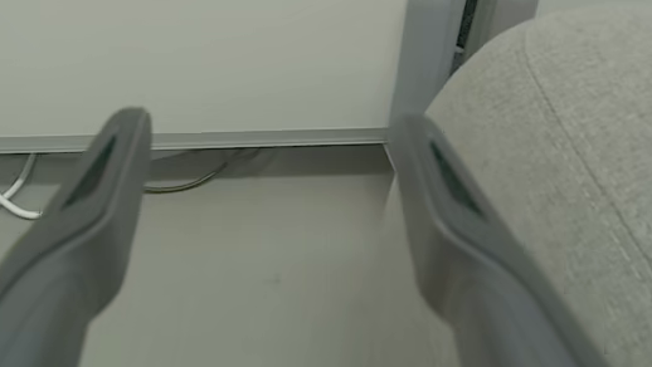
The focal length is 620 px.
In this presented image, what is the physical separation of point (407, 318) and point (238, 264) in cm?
32.1

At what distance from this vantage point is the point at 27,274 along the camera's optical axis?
7.2 cm

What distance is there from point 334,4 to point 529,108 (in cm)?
32.2

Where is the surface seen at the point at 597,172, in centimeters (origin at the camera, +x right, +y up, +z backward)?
(8.7, 0.4, -20.7)

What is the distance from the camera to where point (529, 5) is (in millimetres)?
561

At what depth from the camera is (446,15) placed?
1.807 ft

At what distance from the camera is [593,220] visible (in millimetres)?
197

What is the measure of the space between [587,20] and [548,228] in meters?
0.125

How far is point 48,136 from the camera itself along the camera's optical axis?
58.5 centimetres

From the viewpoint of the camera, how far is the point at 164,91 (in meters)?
0.567

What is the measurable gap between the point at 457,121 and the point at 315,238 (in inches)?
14.24

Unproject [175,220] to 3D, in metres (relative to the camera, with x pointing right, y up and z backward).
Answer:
(-0.154, -0.037, -0.630)

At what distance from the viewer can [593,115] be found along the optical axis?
0.224 m

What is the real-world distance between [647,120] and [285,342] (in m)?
0.390

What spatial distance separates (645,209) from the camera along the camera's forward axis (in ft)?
0.622

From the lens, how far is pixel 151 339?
0.530 metres

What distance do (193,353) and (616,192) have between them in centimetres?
40.8

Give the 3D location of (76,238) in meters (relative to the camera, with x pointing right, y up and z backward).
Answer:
(-0.032, -0.007, -0.077)
